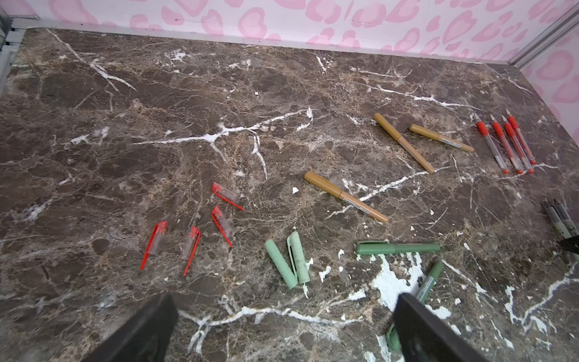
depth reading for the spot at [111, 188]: 27.3 centimeters.
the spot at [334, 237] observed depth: 32.3 centimeters.
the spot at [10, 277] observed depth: 21.9 centimeters.
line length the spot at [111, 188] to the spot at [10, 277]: 11.3 centimeters.
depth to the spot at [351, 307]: 29.3 centimeters.
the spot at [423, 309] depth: 8.2 centimeters.
